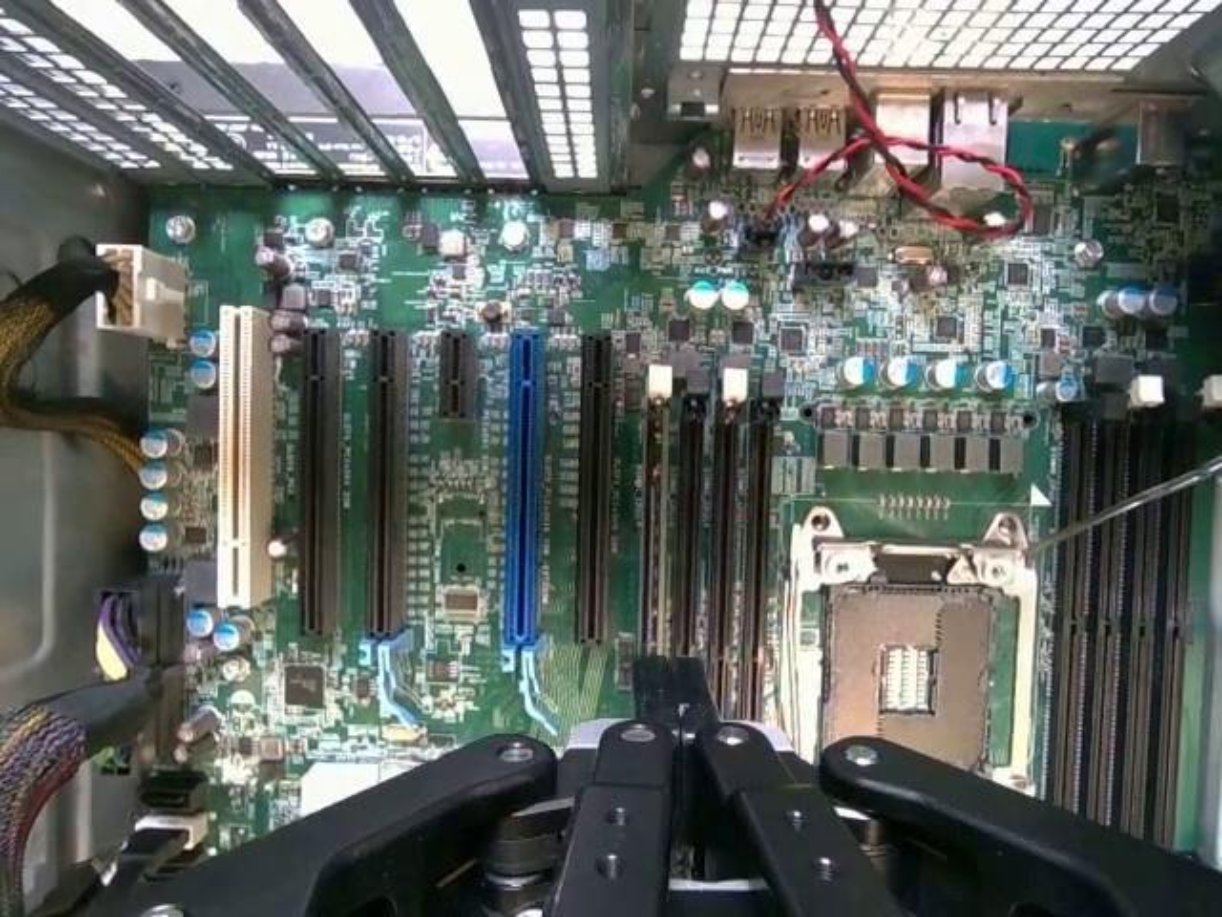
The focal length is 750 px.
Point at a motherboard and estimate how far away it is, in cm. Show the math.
Pixel: (493, 449)
Endpoints: (149, 489), (1142, 483)
Span in the image = √((1142 − 149)² + (489 − 483)²) = 993 px
True span ≈ 29.4 cm
Distance from the camera = focal length × true span ÷ span in the image = 750 × 29.4 ÷ 993 = 22.2 cm
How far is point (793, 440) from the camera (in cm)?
22.5
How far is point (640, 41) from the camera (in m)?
0.17
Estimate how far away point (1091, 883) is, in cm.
7.6
